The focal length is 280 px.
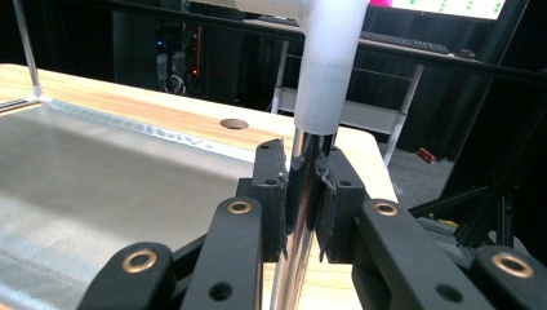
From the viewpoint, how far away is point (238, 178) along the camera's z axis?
13.44 inches

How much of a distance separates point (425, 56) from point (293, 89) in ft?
2.734

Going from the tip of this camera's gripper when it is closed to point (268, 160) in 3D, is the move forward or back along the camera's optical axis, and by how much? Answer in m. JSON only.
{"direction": "back", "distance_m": 0.021}

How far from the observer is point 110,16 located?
4.171ft

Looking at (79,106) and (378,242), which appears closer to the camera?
(378,242)

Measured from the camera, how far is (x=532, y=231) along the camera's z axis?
1.083 meters

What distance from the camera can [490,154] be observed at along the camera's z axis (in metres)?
1.097

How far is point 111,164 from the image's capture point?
0.333m

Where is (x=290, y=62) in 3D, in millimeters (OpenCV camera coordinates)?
(112, -565, 1721)

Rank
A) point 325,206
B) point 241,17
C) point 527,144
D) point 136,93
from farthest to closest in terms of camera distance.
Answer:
point 241,17, point 527,144, point 136,93, point 325,206

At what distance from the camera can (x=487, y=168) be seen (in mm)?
1120

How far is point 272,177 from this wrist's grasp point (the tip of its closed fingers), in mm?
32

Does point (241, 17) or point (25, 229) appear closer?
point (25, 229)

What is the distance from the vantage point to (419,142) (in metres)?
1.962

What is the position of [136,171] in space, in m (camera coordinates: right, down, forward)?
(-0.159, 0.019, 0.327)

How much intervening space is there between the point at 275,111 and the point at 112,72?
2.922 feet

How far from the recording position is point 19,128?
0.377m

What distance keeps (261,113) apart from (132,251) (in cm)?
50.8

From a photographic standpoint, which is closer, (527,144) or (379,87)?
(527,144)

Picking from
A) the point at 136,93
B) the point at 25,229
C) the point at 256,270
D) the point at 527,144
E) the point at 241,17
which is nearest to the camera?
the point at 256,270

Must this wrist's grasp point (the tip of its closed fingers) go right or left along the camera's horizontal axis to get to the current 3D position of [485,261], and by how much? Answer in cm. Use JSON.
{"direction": "right", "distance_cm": 3.3}

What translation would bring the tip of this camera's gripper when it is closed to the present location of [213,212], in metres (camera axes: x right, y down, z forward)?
(-0.068, 0.051, 0.171)

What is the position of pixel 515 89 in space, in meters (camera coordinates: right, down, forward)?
(0.870, -0.233, 0.998)

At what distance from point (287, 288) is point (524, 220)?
1418 mm

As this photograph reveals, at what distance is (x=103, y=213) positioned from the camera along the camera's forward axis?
0.856ft

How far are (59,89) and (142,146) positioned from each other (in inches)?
11.07

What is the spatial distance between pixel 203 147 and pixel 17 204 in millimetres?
205
